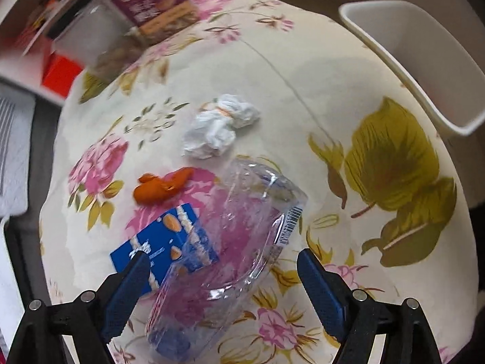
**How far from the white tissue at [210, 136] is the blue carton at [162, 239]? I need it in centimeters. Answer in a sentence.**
I get 9.2 centimetres.

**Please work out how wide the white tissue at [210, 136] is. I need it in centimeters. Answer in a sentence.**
I'd say 3.4 centimetres.

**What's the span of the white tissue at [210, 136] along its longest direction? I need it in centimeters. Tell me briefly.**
Maybe 6.2 centimetres.

